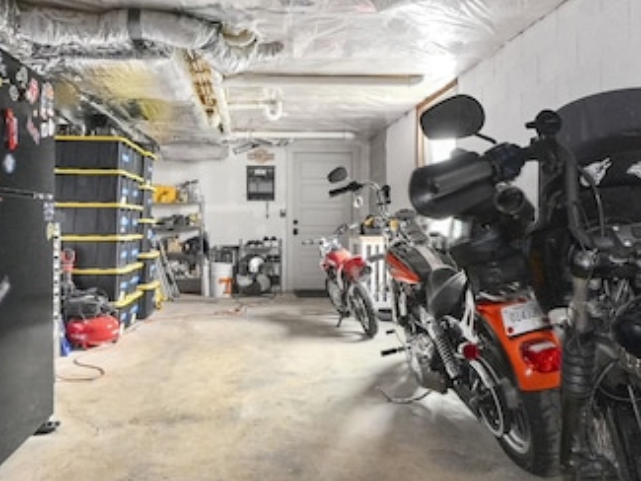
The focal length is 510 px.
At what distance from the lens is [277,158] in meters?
7.43

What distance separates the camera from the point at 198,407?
2.60m

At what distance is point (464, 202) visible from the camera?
118 centimetres

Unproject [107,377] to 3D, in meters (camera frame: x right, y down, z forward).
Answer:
(-1.34, 0.86, 3.08)

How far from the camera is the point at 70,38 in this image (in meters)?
2.81

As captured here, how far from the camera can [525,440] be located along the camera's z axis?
1835 millimetres

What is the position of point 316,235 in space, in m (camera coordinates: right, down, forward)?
(-0.10, -0.07, 7.51)

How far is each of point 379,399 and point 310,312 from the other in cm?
287

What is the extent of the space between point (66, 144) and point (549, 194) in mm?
4164

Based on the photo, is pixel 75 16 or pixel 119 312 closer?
pixel 75 16

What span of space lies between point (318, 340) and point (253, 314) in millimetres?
1437

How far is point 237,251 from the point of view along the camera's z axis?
7.16m

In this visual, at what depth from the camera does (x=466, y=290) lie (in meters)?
2.11

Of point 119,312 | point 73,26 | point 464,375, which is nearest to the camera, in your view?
point 464,375

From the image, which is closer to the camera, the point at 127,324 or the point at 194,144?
the point at 127,324

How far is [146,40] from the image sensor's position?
2897mm

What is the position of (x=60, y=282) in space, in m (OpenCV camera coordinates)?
(-1.98, 0.32, 3.70)

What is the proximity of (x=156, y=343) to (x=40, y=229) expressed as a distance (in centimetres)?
212

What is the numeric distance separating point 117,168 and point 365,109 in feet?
9.11

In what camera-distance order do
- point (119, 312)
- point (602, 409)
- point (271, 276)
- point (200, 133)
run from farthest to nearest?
1. point (271, 276)
2. point (200, 133)
3. point (119, 312)
4. point (602, 409)

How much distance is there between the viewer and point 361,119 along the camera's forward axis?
6234mm

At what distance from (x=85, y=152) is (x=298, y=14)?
237 centimetres
